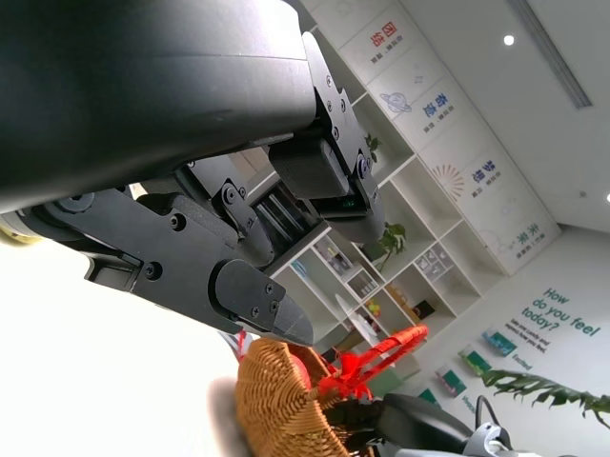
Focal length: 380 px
> Estimate the true distance between the point at (294, 248) and the point at (424, 104). (in feet) Return JSON.
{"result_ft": 6}
> Need depth of the point at (544, 307) from the camera. (in feet) Return JSON.
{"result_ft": 10}
> Which is closer to the camera if you compare the point at (294, 248) and the point at (513, 100)? Return JSON.
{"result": "point at (513, 100)"}
> the point at (48, 272) vs the point at (395, 287), which is further away
Return JSON.
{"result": "point at (395, 287)"}
> Compute the depth of the point at (469, 91) in camera coordinates. (in feet) Return JSON.
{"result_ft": 11}
